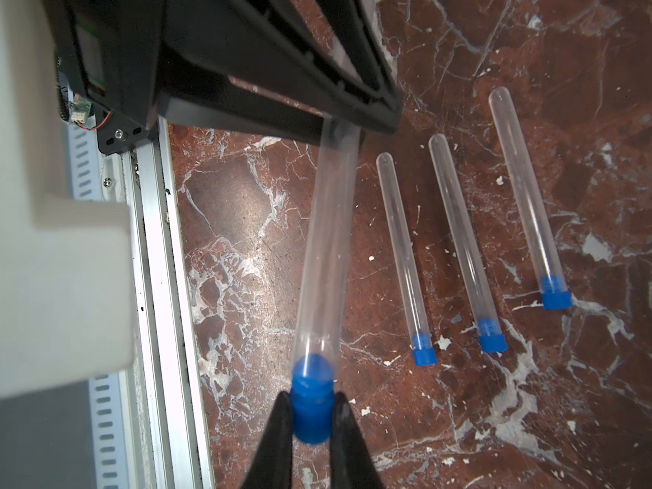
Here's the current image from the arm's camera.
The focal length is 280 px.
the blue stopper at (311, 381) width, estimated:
1.4 cm
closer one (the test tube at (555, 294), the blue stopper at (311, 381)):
The blue stopper
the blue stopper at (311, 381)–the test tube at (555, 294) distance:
20.1 cm
